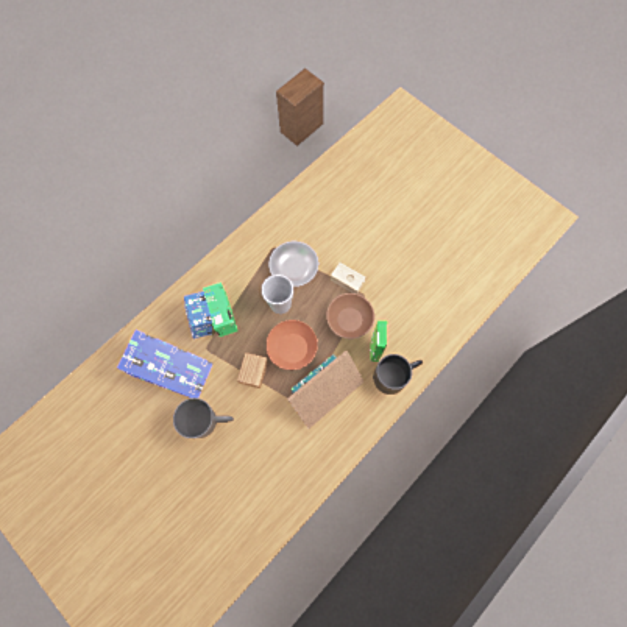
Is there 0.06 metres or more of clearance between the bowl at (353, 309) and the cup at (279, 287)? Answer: Yes
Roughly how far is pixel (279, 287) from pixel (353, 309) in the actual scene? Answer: Around 0.19 metres
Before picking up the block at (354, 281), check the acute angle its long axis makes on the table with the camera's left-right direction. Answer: Around 33 deg
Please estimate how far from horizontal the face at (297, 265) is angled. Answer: Around 1 deg
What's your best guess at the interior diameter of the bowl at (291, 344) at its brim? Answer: Around 0.12 metres
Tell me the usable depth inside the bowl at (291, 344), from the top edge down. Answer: Around 0.04 metres
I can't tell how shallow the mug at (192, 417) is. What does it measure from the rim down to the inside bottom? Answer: Around 0.07 metres
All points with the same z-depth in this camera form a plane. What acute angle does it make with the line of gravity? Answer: Around 72 deg
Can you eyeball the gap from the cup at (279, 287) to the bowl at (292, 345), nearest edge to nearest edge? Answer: Around 0.03 metres
